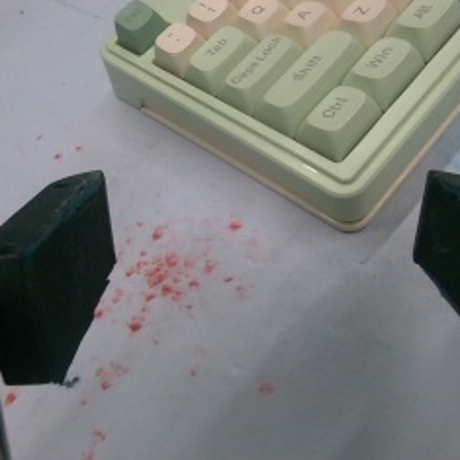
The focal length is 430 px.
Question: Determine the physical width of the Ctrl key at (345,114). (in mm) Tell me briefly.
Answer: Best guess: 22 mm.

